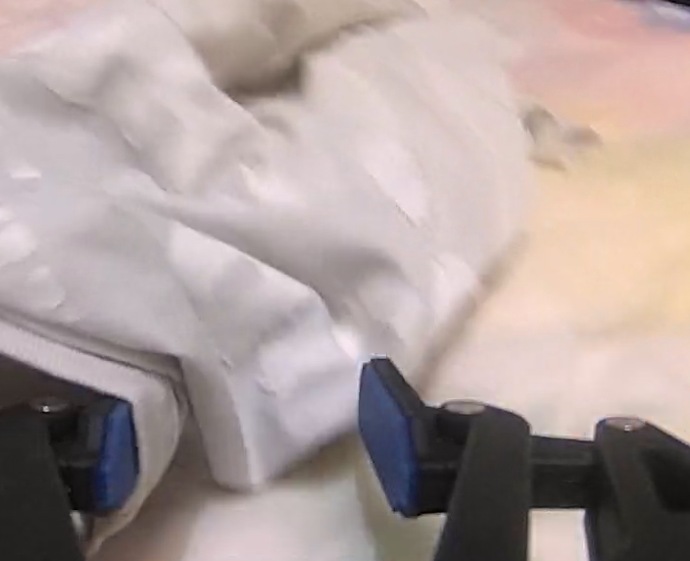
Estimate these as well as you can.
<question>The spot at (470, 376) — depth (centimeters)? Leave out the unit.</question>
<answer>22.4</answer>
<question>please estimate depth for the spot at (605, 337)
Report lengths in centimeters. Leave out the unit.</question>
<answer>26.1</answer>
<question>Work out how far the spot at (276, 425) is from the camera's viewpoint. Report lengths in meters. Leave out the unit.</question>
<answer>0.159</answer>
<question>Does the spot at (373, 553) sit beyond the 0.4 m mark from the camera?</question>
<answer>No</answer>
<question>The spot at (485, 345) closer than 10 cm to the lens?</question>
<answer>No</answer>
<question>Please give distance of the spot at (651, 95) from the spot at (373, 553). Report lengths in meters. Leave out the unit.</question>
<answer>0.404</answer>
